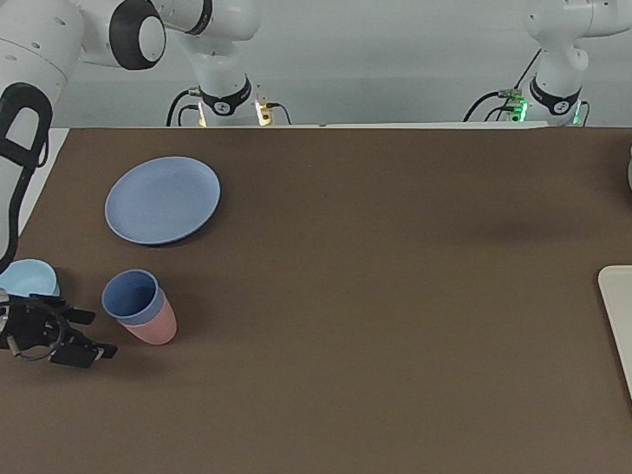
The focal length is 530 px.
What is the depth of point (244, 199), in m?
1.116
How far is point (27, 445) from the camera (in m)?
0.825
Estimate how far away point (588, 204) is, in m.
1.120
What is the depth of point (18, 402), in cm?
86.2
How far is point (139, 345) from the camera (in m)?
0.918
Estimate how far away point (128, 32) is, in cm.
79.5
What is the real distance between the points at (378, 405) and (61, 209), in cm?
76.5
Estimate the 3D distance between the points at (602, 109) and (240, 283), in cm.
163.0
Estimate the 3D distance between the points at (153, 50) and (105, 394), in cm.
56.2
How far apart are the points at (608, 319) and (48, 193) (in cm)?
114.0
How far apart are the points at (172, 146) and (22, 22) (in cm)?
51.3
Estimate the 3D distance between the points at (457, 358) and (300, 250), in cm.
36.7
